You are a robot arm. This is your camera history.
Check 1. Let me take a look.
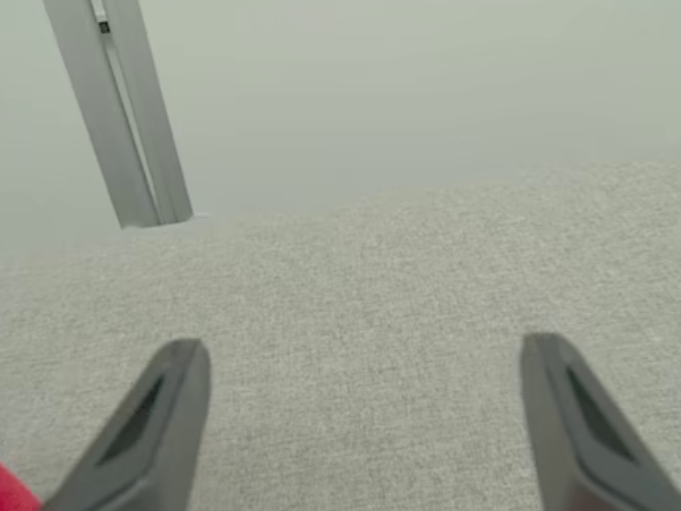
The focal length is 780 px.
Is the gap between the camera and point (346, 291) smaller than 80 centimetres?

yes

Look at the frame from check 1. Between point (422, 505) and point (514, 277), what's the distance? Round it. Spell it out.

fourteen centimetres

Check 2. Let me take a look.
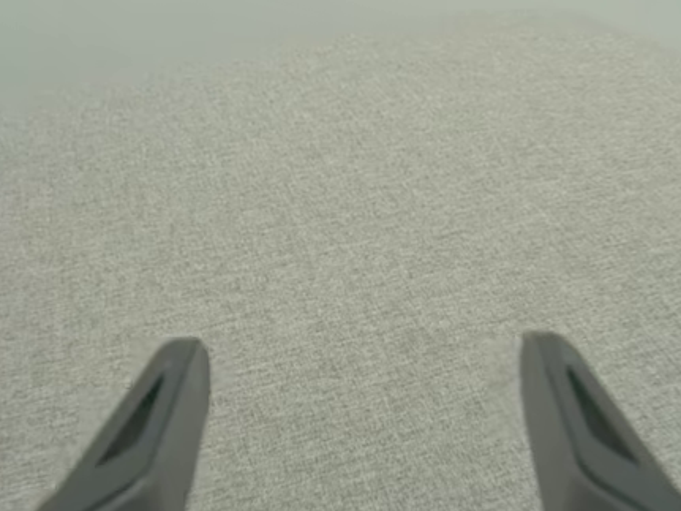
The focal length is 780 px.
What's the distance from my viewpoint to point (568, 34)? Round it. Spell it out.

forty-nine centimetres

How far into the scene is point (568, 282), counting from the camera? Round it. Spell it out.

twenty-seven centimetres

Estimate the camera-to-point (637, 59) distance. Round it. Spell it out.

forty-five centimetres

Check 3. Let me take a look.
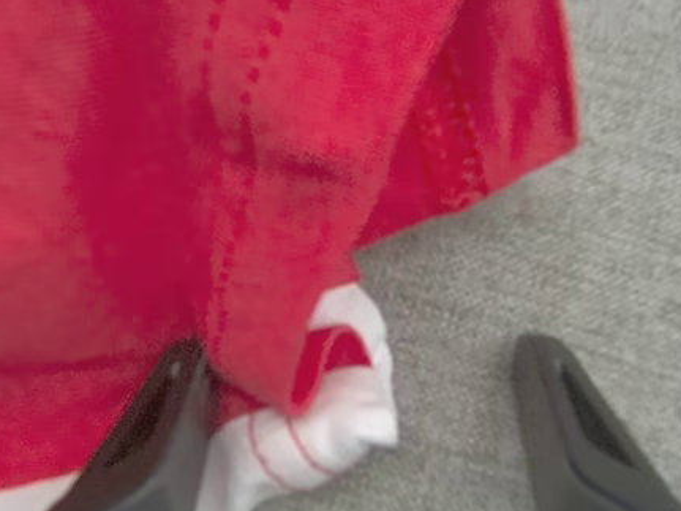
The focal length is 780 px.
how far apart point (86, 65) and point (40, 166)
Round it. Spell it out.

one centimetre

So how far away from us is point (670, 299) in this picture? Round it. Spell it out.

eleven centimetres

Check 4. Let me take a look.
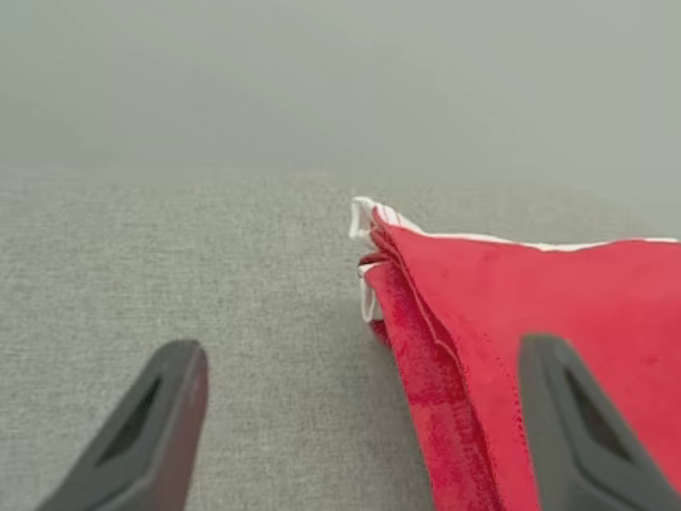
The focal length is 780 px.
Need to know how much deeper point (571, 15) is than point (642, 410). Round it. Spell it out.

forty-five centimetres

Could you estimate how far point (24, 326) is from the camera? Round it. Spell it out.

twenty-eight centimetres

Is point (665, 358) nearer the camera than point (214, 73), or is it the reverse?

point (665, 358)

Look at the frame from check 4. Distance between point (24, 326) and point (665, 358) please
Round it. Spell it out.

twenty-two centimetres

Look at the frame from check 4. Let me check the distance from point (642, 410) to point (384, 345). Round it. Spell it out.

ten centimetres

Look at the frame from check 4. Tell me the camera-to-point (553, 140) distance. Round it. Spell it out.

seventy-seven centimetres

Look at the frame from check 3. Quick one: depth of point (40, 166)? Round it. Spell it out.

eight centimetres

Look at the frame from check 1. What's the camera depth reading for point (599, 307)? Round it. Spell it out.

thirty-two centimetres

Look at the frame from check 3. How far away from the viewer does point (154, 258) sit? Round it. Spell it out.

eight centimetres

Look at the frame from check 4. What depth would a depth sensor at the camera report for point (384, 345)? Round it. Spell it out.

thirty centimetres

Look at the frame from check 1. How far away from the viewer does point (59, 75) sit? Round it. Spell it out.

seventy-one centimetres

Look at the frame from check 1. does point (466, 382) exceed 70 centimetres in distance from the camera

no

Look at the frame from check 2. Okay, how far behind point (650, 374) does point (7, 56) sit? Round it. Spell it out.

fifty centimetres

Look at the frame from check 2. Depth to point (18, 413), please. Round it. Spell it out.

twenty-three centimetres

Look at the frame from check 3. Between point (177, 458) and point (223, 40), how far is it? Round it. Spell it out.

four centimetres

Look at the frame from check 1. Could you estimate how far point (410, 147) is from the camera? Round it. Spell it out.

seventy-seven centimetres

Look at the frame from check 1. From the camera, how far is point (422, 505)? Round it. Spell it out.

twenty-four centimetres

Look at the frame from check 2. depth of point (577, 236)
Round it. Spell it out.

thirty centimetres

